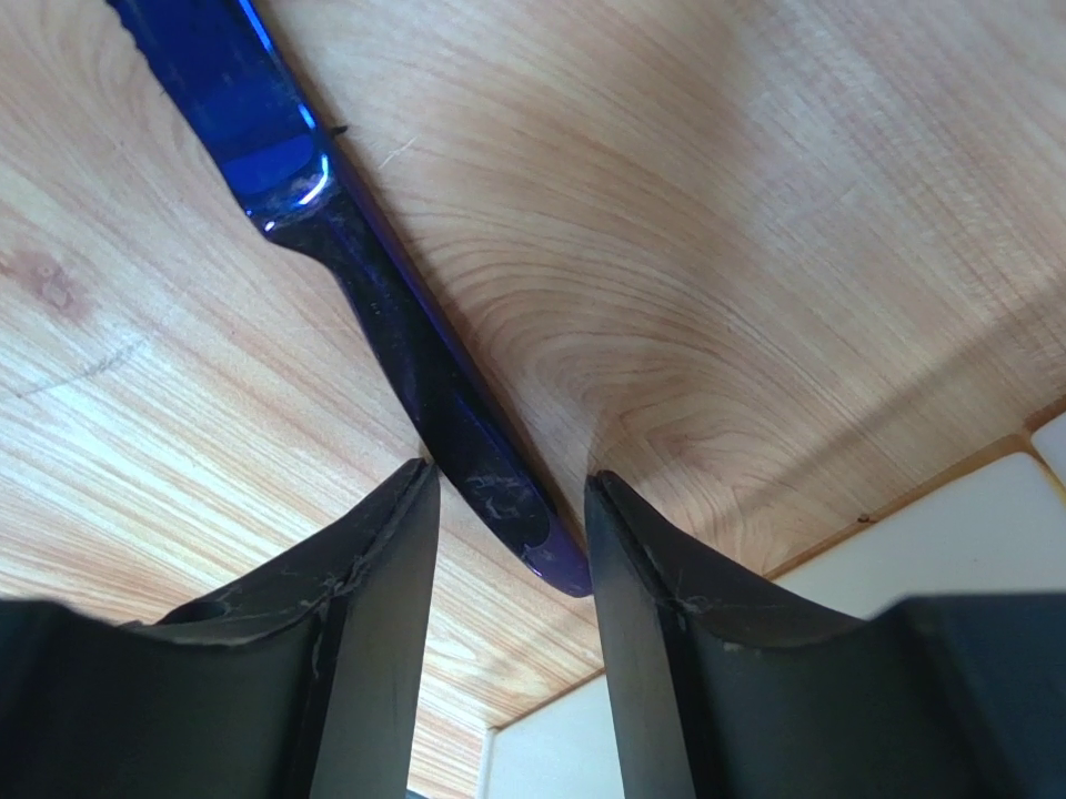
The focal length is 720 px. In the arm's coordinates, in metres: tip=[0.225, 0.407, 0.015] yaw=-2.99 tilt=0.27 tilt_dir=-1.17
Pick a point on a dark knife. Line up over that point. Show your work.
Dark knife: pixel (202, 37)
Going straight down, the gripper lands at: (513, 479)
Gap right in the image ≈ -0.043 m
Gap up in the image ≈ 0.084 m
Image right, in the arm's axes = (cos(yaw), sin(yaw)) = (cos(-2.99), sin(-2.99)) = (-0.989, -0.151)
Image up, in the arm's axes = (-sin(yaw), cos(yaw)) = (0.151, -0.989)
Move = gap right * image right + gap up * image up = -0.043 * (-0.989, -0.151) + 0.084 * (0.151, -0.989) = (0.055, -0.077) m
Goal = tip + move = (0.225, 0.407) + (0.055, -0.077) = (0.280, 0.330) m
Distance to move = sqrt(0.055^2 + (-0.077)^2) = 0.095 m
Lined up already (within 0.02 m)? 0.095 >= 0.02, so no
